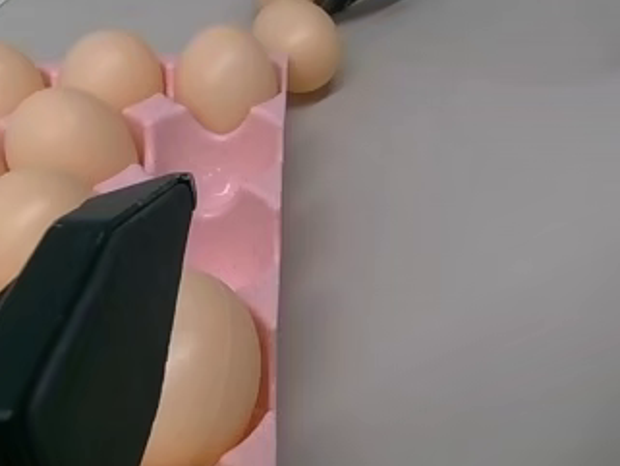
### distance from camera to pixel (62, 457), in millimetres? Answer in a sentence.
Along the camera's viewing axis, pixel (62, 457) is 68 millimetres out.

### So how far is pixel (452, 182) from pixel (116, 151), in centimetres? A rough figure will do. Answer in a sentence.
The distance of pixel (452, 182) from pixel (116, 151) is about 12 centimetres.

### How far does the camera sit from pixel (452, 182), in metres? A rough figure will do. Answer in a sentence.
Looking through the camera, pixel (452, 182) is about 0.28 metres away.

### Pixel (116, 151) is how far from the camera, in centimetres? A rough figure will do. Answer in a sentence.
Looking through the camera, pixel (116, 151) is about 24 centimetres away.

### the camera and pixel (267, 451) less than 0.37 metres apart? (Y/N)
Y

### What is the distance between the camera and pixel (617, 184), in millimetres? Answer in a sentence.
Pixel (617, 184) is at a depth of 270 millimetres.

